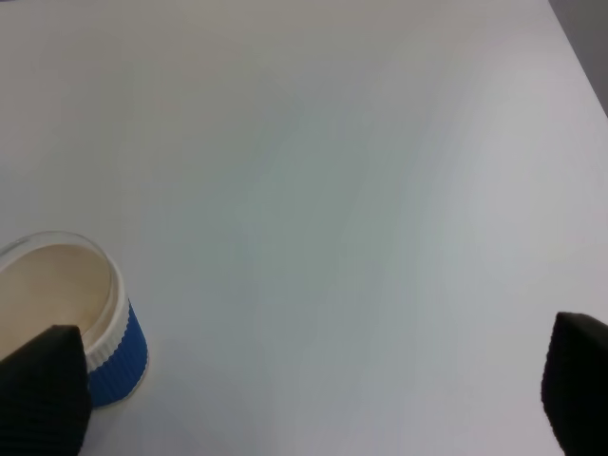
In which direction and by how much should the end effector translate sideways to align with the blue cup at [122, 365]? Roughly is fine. left 0.10m
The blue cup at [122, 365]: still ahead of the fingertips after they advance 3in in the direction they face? yes
